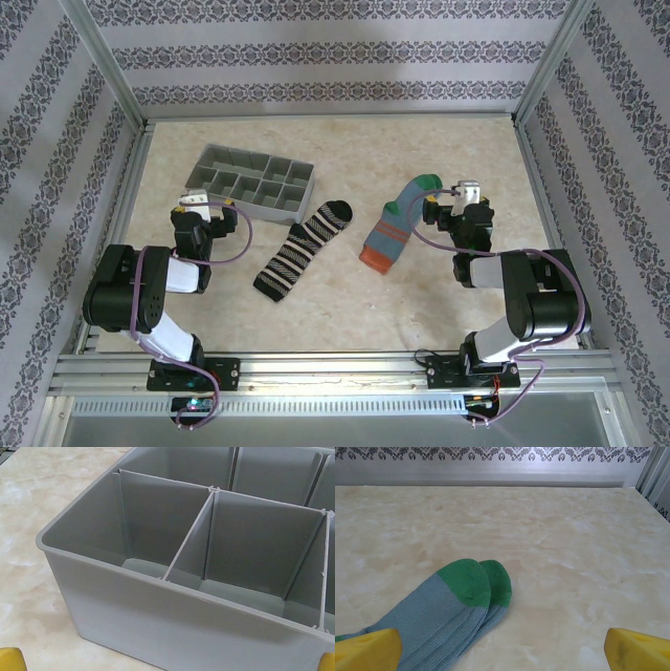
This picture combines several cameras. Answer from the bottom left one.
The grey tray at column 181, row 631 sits 4 cm from the gripper's fingertips.
